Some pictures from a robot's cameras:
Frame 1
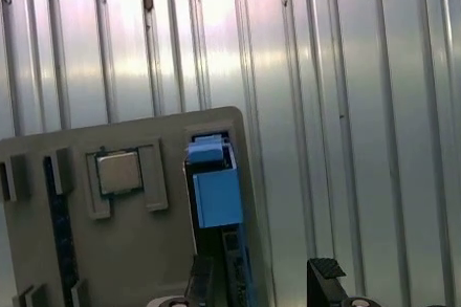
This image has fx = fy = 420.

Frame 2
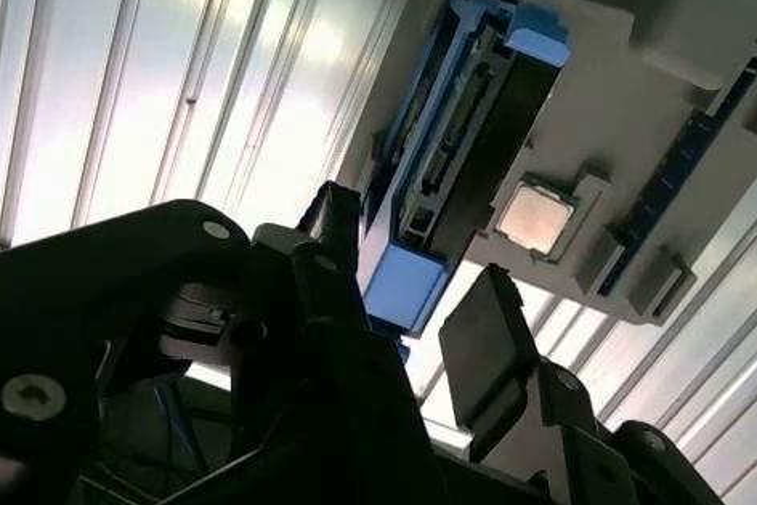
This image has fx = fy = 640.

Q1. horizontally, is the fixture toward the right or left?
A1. Right.

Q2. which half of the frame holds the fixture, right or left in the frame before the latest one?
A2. Left.

